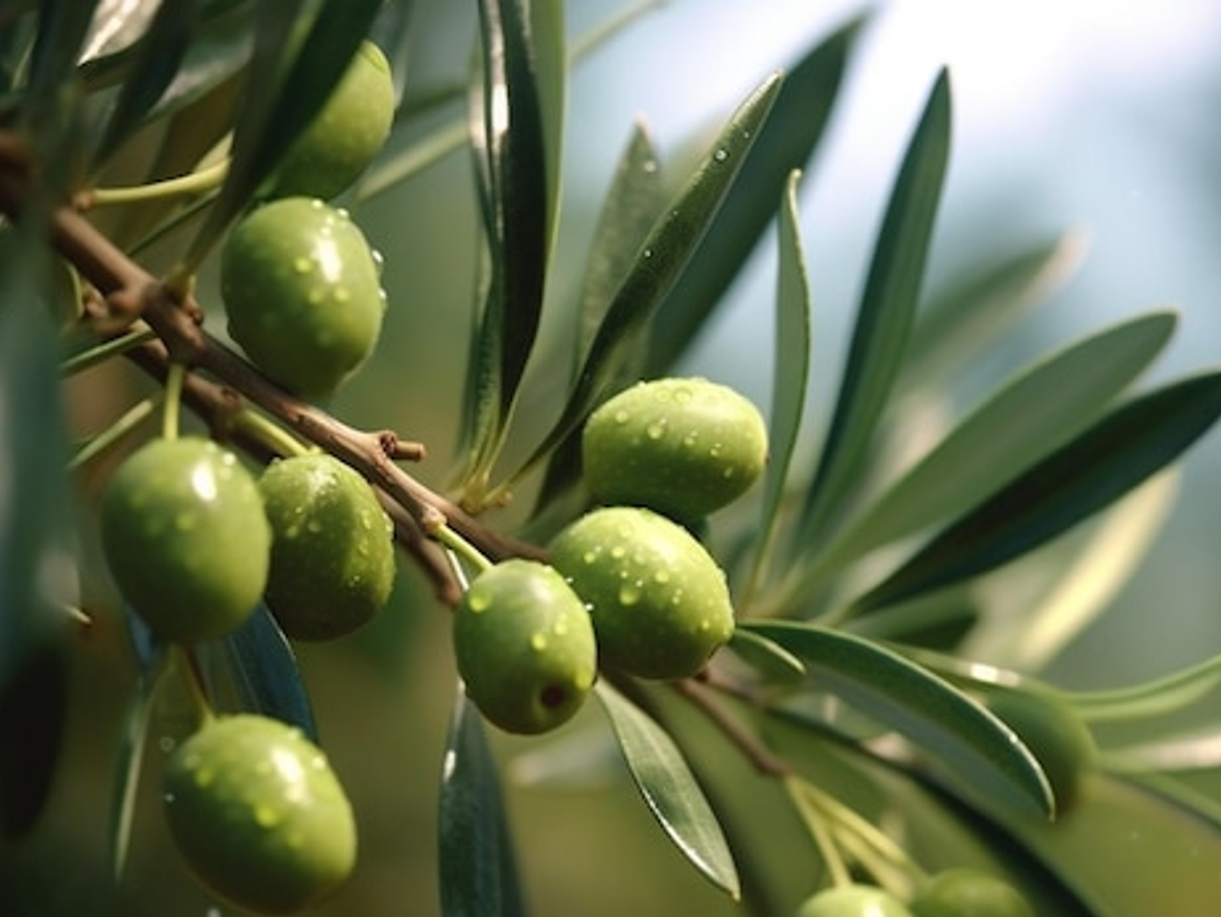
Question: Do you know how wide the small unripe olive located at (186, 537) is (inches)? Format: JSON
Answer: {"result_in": 0.7}

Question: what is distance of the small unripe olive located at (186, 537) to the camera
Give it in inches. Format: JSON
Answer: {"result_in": 11.5}

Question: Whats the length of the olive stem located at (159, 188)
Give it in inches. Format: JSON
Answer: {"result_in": 0.8}

